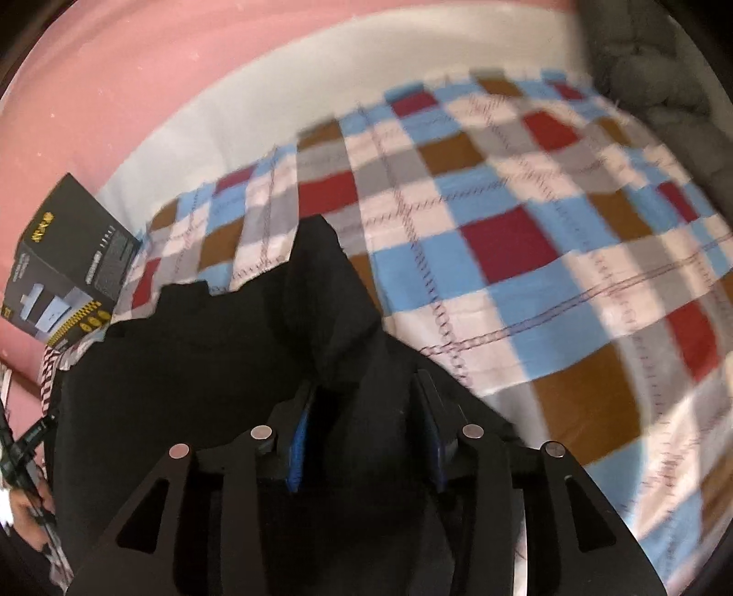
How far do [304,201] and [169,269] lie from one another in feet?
0.72

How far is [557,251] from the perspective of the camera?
0.606 feet

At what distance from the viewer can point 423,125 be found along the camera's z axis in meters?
0.31

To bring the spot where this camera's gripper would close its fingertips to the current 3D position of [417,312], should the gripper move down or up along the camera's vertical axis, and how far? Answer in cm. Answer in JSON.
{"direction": "up", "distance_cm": 3.3}

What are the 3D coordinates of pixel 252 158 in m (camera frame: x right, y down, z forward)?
(-0.193, -0.256, 0.407)

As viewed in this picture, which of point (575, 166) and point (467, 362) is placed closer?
point (467, 362)

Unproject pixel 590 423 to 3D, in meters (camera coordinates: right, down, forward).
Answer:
(0.141, 0.072, 0.122)

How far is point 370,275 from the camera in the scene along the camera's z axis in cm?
23.4

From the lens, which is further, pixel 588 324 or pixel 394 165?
pixel 394 165

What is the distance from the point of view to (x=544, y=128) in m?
0.25

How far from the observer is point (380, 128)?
338 mm

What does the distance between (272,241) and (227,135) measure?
0.26 metres

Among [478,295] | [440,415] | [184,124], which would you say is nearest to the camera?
[440,415]

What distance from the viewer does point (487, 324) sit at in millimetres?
185

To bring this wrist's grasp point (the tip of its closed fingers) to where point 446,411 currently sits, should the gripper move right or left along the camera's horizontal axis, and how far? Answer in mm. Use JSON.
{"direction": "right", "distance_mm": 27}

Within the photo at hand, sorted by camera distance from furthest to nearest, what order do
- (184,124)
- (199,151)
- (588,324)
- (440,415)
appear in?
(199,151) → (184,124) → (588,324) → (440,415)

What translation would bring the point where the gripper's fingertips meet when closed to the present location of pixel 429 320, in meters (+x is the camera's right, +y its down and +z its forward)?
(0.045, -0.027, 0.069)

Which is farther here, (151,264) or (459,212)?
(151,264)

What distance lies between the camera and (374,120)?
34.8 cm

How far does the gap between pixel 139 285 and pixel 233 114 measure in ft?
1.03

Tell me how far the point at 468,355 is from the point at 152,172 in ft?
1.87

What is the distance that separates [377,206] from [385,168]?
6.6 cm

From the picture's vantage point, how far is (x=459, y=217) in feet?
0.80

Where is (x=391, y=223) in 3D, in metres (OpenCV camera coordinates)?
(0.025, -0.081, 0.261)

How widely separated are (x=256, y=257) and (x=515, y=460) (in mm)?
289

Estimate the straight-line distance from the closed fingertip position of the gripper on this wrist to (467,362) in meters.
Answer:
0.08

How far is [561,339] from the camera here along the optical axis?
15.7 centimetres
